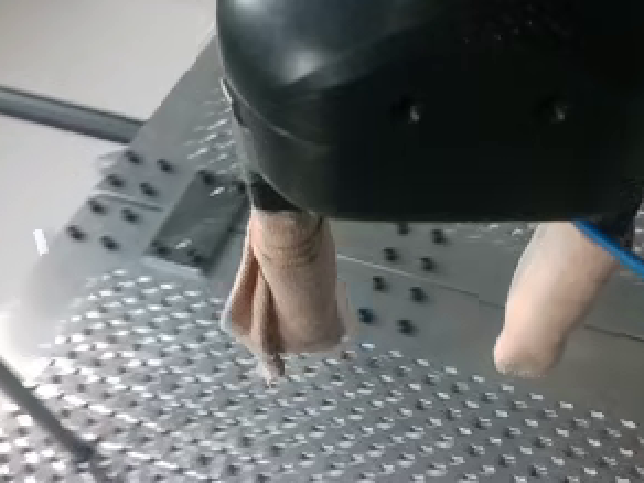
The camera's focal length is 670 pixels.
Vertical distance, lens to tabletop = 408 mm.
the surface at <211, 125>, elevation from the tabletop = 0 mm.
